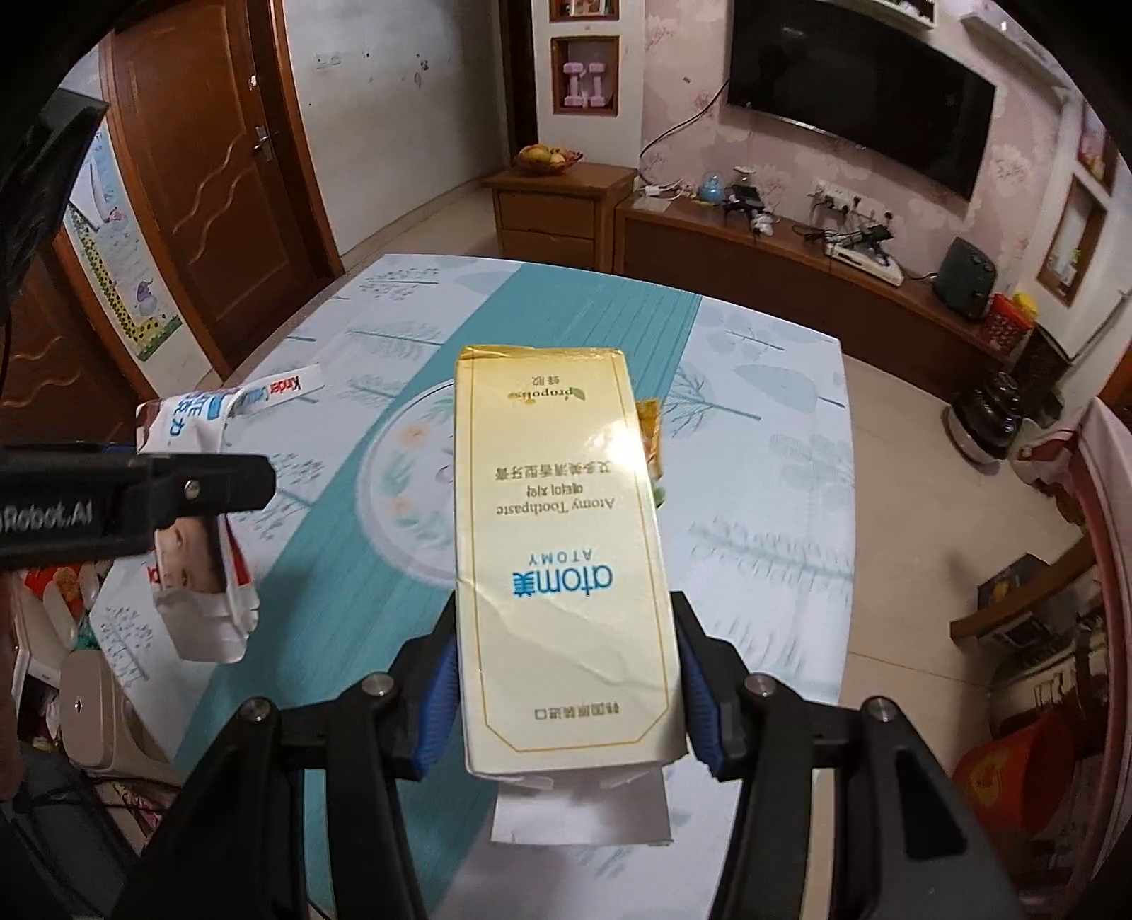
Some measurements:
How far should the jaws open to grab the pale gold toothpaste box at (559, 553) (centimeters)? Round it.
around 5cm
Between the long low wooden sideboard at (779, 262) and the pale gold toothpaste box at (559, 553), how far is it (centimeters)? Round it.
around 156cm
Say which is nearer to the lens: the long low wooden sideboard at (779, 262) or the pale gold toothpaste box at (559, 553).
the pale gold toothpaste box
Tell me the distance from the viewpoint to the small wooden cabinet at (552, 206). (in centimeters) Round it.
around 130cm
